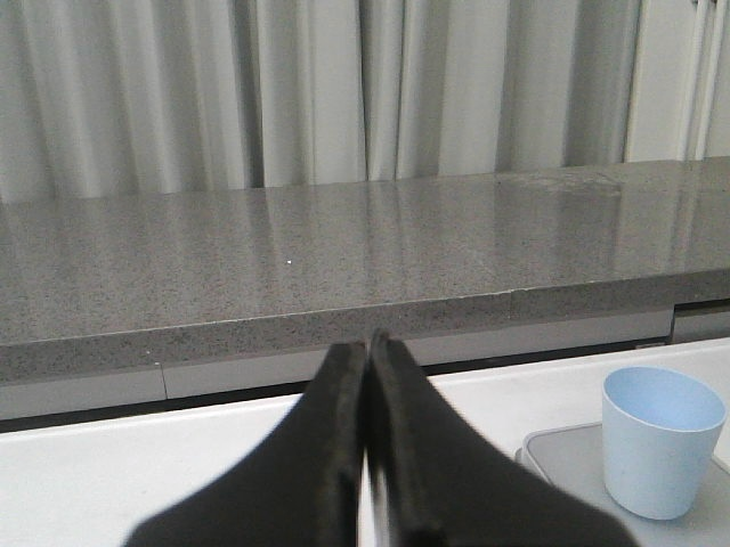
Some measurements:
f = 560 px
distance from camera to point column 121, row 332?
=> 54.0 cm
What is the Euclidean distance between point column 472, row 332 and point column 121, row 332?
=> 36.3 cm
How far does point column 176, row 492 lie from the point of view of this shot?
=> 46.8 cm
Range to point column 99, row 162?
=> 108.5 cm
